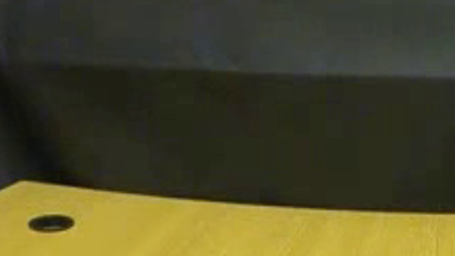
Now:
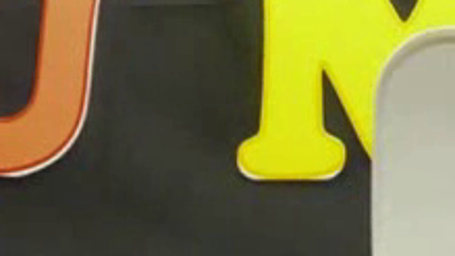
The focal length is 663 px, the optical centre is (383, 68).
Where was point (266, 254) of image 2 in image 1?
[370, 20]
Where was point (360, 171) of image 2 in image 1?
out of view
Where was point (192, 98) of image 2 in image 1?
out of view
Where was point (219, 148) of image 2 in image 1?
out of view
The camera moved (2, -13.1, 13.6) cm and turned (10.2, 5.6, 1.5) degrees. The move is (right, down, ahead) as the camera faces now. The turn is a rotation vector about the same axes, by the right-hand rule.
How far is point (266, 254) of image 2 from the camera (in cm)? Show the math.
In image 1: (370, 20)
Lens distortion: too large to triangulate
Depth ≈ 61.4 cm
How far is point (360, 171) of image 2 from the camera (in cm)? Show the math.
In image 1: out of view, so can't triangulate
Depth ≈ 63.8 cm
